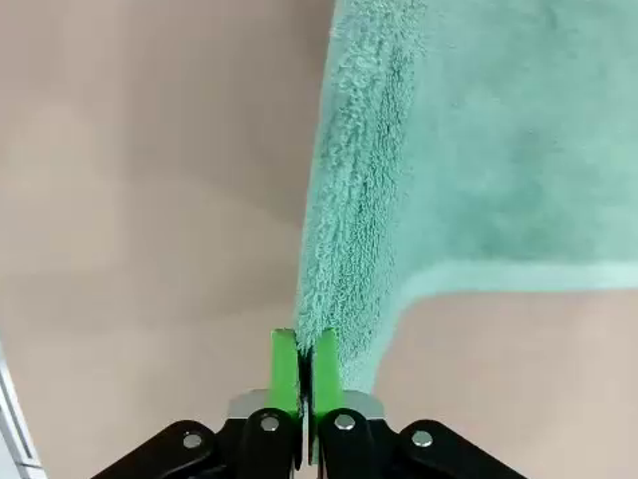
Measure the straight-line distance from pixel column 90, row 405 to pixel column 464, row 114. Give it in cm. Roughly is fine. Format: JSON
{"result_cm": 26}

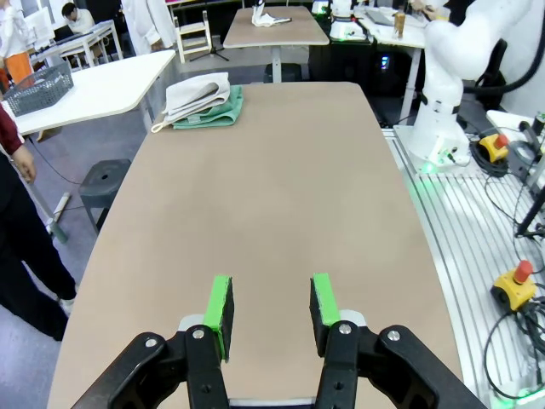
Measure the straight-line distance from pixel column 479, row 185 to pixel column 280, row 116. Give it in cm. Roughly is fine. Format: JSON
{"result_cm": 62}

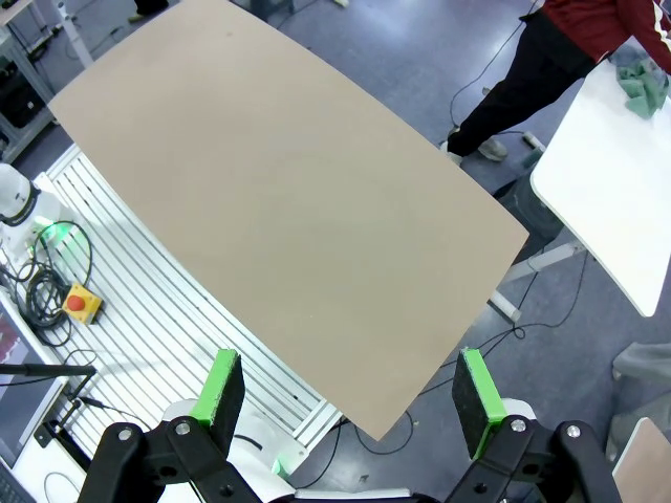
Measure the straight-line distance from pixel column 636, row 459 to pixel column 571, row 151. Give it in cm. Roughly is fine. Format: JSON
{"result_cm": 103}

